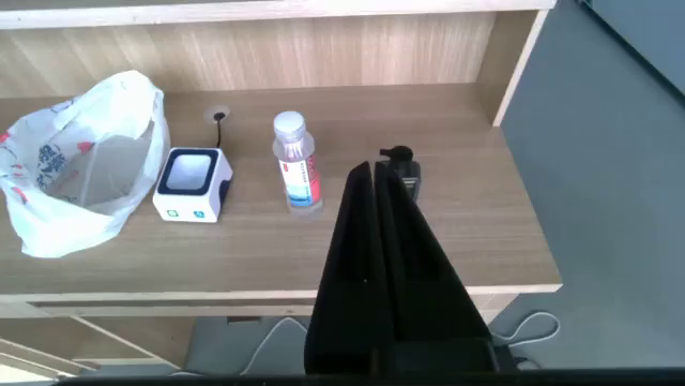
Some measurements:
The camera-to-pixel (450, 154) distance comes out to 67.4 cm.
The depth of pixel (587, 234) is 131.4 cm.
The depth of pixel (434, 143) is 69.0 cm.
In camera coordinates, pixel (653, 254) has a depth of 126.5 cm.
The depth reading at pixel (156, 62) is 72.5 cm.
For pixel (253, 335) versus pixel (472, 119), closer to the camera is pixel (472, 119).
